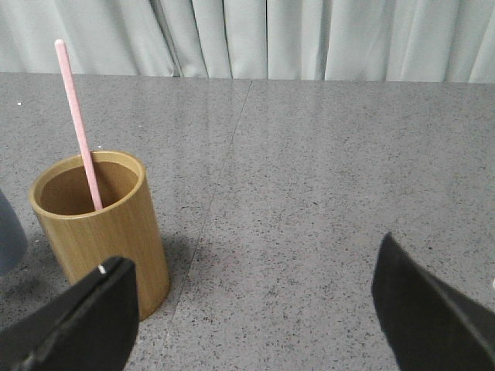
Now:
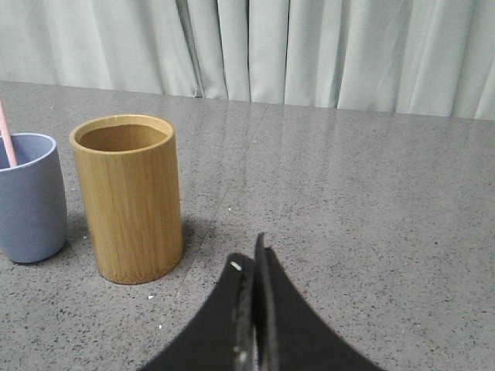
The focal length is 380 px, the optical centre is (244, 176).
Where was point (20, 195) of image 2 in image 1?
out of view
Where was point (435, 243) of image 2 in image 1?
[430, 249]
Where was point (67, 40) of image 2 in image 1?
[27, 23]
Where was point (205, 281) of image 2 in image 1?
[195, 317]
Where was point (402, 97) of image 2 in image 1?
[393, 63]
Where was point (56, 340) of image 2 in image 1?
out of view
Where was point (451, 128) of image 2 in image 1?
[444, 97]
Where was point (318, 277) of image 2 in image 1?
[311, 302]
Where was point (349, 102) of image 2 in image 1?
[337, 72]
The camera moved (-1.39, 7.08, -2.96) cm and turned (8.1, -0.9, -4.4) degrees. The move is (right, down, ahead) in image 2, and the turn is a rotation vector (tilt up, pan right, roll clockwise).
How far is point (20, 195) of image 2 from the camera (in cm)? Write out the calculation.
Match in image 1: out of view, so can't triangulate
Estimated depth ≈ 31.9 cm
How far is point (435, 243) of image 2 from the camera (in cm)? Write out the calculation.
Match in image 1: (430, 249)
Lens distortion: small
With the camera's turn undone = (430, 249) rotated by (-8.1, 0.9, 4.4) degrees = (437, 323)
Parallax in y = 323 - 243 = 80 px
Pixels from centre = 323 - 176 = 147 px
Depth = (focal length · move down - pixels from centre · move ahead) / parallax = (380 · 7.08 - 147 · (-2.96)) / 80 = (2690.4 - (-435.12)) / 80 = 3125.52 / 80 = 39.1 cm
